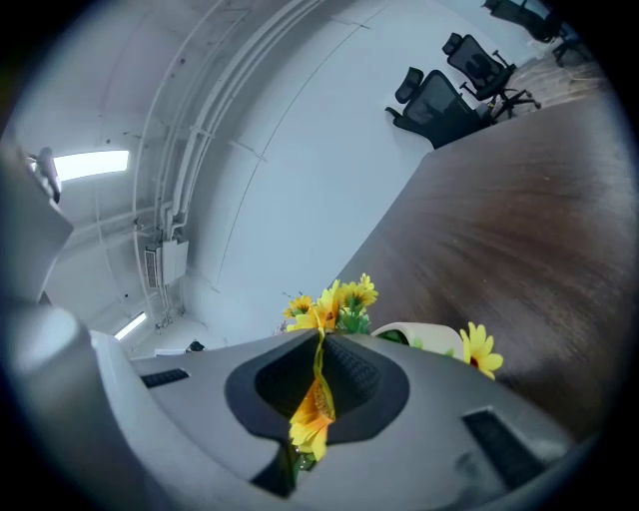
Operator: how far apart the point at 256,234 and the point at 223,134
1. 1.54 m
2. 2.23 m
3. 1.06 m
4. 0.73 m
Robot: 1
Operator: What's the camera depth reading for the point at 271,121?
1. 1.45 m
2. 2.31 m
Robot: 1
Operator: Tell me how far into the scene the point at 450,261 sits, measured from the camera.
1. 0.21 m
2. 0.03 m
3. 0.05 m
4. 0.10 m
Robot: 1
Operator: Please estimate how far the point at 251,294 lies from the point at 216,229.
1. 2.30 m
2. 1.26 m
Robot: 2
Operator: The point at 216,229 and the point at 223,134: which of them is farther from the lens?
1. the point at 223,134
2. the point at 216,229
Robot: 2
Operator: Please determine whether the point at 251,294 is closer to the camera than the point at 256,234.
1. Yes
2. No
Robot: 2
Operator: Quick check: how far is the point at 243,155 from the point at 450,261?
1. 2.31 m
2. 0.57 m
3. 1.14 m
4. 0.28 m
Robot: 1
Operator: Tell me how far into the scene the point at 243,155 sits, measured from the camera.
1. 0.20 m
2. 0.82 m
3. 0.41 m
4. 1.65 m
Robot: 4
